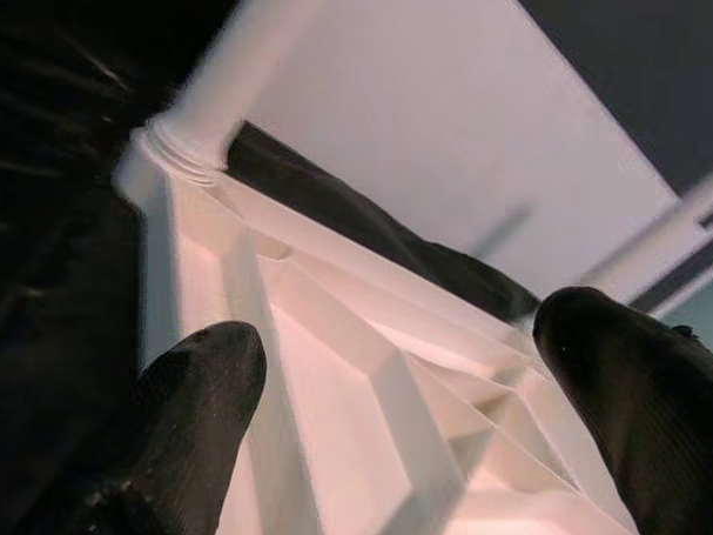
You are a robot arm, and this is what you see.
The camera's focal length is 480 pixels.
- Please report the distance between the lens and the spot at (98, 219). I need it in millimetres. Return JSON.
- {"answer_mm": 281}
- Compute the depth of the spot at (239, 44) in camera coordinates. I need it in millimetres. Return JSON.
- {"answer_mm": 275}
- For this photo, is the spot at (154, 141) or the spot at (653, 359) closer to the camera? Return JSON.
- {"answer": "spot at (653, 359)"}
